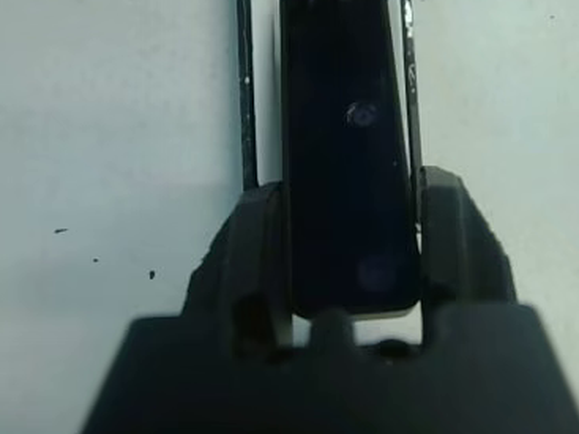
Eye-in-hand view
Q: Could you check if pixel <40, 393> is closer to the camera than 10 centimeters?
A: No
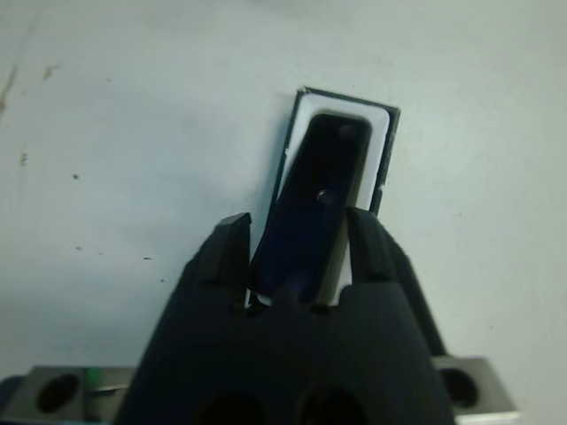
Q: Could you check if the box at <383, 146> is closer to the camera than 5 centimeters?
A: No
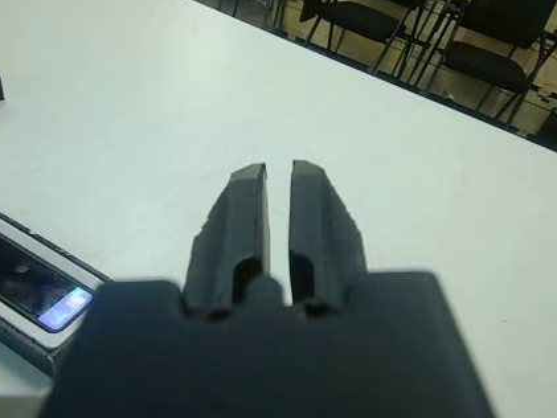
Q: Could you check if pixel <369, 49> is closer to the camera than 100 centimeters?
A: No
